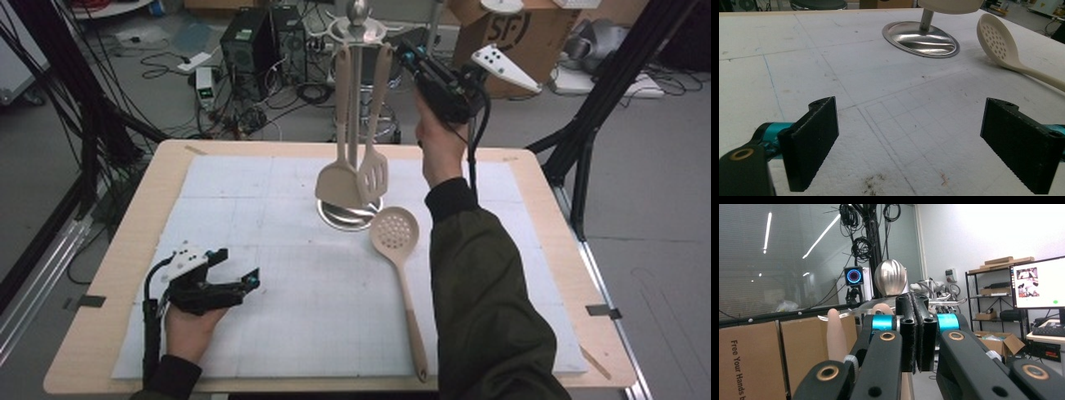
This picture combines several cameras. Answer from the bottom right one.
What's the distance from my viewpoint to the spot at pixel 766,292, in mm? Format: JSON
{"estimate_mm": 2462}
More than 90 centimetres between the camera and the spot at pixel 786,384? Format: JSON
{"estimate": true}
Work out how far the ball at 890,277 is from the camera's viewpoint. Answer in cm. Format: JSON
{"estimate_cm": 16.6}
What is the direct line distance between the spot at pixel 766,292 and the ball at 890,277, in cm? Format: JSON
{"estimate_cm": 289.7}
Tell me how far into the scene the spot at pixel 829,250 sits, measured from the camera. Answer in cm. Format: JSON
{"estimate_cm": 294.4}
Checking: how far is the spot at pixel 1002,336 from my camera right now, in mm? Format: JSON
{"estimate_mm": 2368}
